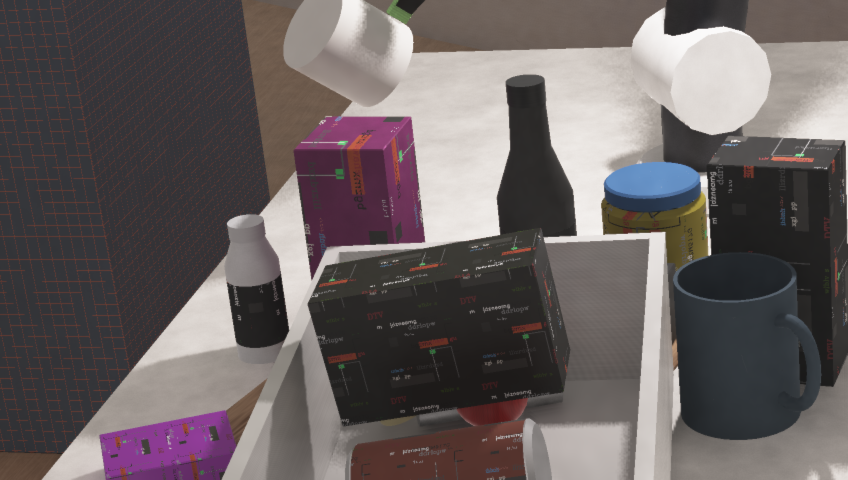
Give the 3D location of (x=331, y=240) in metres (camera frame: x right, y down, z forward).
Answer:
(-0.073, 0.000, 1.514)

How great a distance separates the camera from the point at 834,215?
140.2 centimetres

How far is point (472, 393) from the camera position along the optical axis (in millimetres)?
1281

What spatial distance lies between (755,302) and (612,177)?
27.2 centimetres

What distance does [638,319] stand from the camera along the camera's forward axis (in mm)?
1453

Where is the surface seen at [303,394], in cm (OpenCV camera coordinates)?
(-8.4, 10.7, 132.6)

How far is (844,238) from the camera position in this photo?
1443mm

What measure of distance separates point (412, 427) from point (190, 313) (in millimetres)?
330

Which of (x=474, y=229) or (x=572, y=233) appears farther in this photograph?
(x=474, y=229)

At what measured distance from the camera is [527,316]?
1253mm

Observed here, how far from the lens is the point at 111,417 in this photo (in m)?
1.517

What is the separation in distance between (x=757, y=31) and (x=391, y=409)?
3203 millimetres

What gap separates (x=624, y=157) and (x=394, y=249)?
1.767 feet

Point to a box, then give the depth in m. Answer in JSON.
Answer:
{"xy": [441, 328], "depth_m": 1.265}

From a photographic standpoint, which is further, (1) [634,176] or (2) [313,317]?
(1) [634,176]

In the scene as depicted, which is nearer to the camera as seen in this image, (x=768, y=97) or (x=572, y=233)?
(x=572, y=233)

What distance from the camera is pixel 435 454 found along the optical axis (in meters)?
1.194

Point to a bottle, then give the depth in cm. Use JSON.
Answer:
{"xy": [255, 291], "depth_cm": 155.4}

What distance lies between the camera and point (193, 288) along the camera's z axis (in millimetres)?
3361
